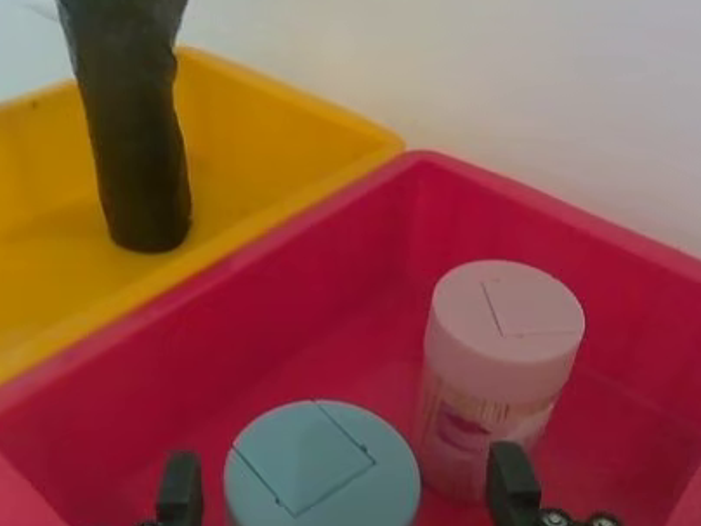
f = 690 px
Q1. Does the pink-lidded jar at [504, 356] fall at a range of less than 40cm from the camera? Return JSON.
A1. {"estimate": true}

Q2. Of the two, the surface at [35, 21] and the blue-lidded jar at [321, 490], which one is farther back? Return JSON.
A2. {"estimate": "surface at [35, 21]"}

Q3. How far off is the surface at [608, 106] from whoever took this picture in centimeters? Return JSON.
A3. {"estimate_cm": 31.2}

